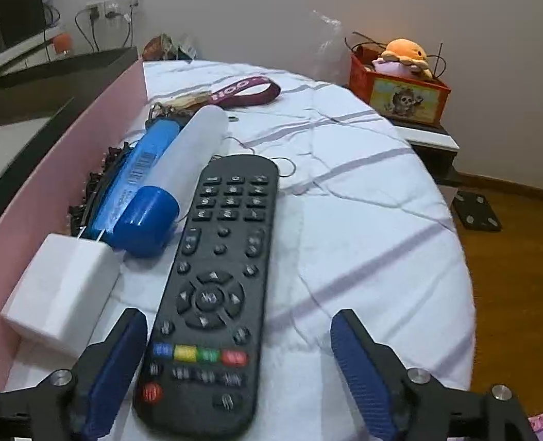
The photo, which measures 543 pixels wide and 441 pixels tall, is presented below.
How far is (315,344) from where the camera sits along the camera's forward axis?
117 millimetres

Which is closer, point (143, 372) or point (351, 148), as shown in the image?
point (143, 372)

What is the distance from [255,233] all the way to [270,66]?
1.116 meters

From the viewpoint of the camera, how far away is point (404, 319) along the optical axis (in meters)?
0.127

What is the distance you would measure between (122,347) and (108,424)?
0.084 feet

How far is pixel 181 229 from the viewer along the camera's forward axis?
160 millimetres

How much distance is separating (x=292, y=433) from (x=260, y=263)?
0.069 m

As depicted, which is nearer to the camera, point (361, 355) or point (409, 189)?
point (361, 355)

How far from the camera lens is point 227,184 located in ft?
0.546

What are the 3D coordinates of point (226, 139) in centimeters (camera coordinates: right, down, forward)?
(-3.2, -6.0, 22.8)

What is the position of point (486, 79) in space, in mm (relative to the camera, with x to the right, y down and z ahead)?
(946, -608, 1040)

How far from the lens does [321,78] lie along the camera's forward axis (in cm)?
109.2

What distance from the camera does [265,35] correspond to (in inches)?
39.74

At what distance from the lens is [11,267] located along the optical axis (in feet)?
0.351

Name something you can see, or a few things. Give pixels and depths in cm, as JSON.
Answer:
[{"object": "box", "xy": [36, 209], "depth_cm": 12.8}, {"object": "black remote", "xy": [218, 282], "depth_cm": 12.3}, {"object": "orange plush toy", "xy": [404, 49], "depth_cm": 89.2}, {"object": "white striped bedcover", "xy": [346, 240], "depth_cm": 16.0}, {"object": "blue-capped tube", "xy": [170, 179], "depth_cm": 16.3}, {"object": "maroon lanyard", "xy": [243, 92], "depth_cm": 28.4}]

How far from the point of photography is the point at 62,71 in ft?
0.803

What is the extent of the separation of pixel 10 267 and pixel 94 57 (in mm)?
232
